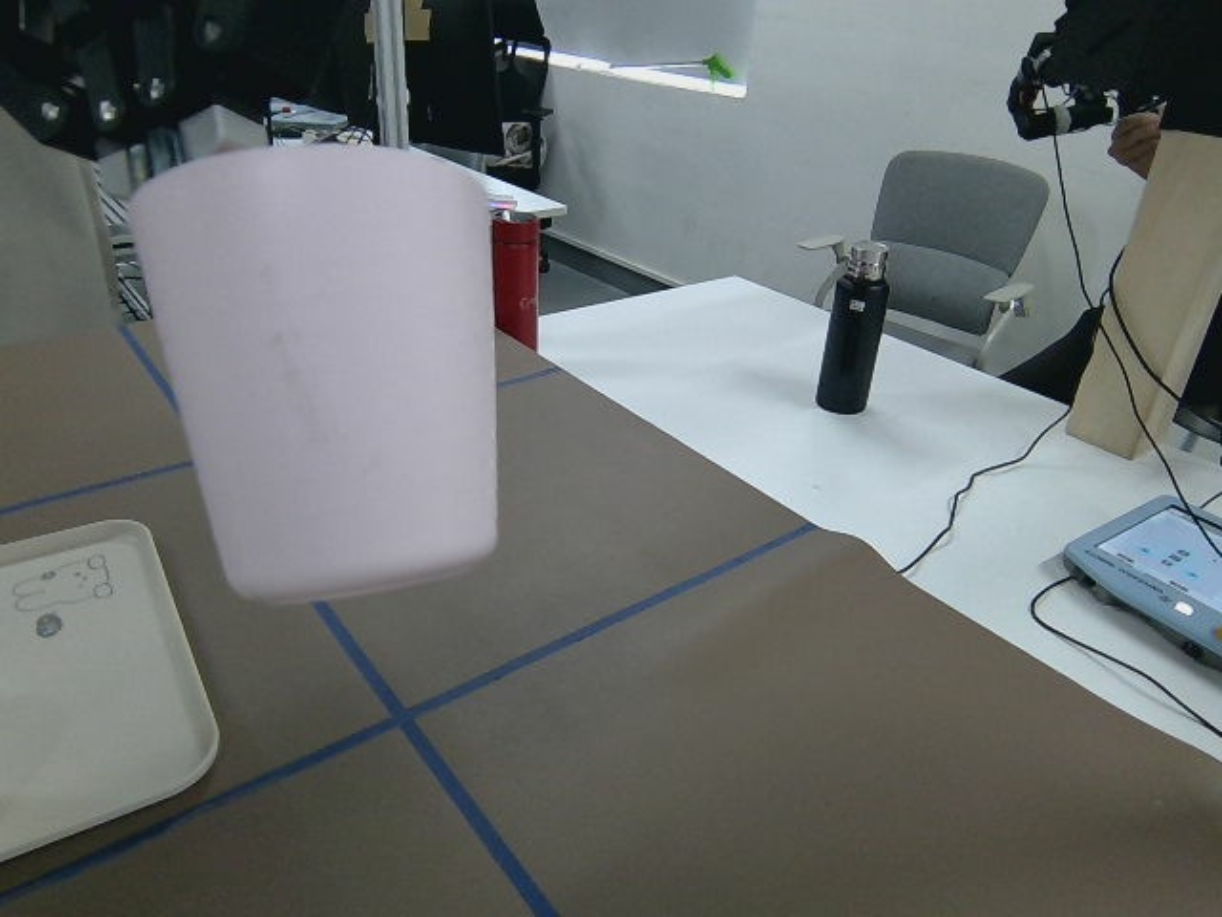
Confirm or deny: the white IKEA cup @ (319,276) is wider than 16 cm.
no
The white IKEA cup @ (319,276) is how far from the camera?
23 cm
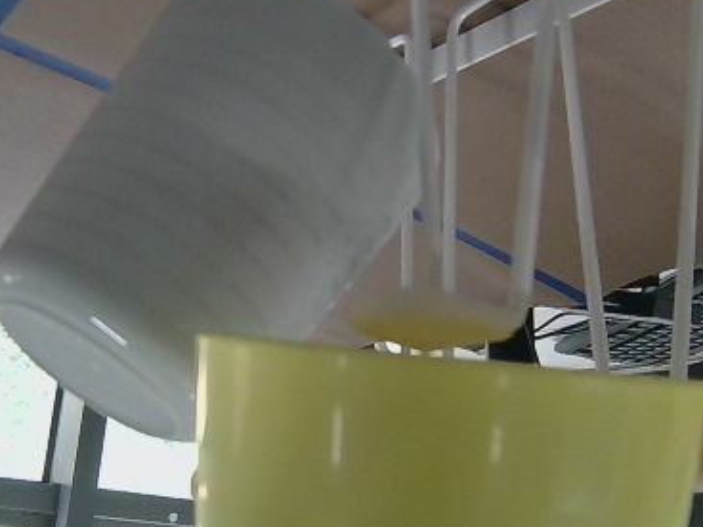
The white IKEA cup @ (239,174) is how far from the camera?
17 cm
